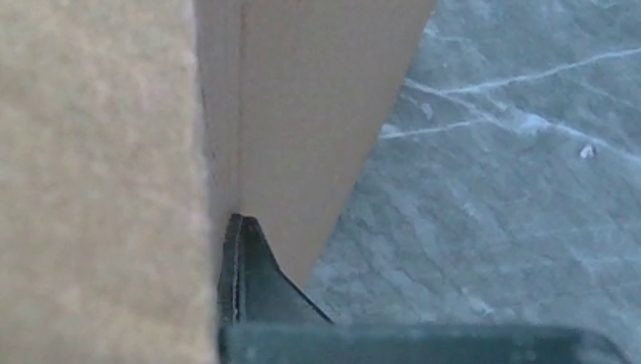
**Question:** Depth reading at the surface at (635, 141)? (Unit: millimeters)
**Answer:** 383 mm

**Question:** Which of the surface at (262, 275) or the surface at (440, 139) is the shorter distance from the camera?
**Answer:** the surface at (262, 275)

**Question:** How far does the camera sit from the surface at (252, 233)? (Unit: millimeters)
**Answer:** 129 mm

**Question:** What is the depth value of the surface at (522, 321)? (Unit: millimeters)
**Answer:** 348 mm

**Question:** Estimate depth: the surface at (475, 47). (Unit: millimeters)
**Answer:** 399 mm

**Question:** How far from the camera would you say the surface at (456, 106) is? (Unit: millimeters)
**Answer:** 386 mm

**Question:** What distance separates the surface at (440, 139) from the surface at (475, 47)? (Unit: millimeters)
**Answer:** 62 mm

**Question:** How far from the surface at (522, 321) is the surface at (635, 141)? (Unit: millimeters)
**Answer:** 119 mm

